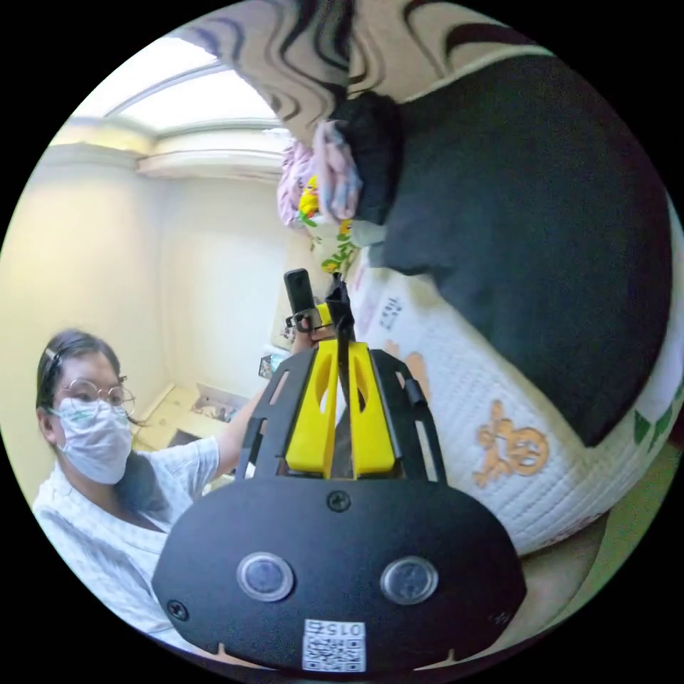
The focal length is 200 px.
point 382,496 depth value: 4.5 cm.
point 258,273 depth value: 222.7 cm.
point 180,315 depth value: 232.4 cm.
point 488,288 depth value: 12.4 cm.
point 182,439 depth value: 224.2 cm.
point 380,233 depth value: 35.8 cm.
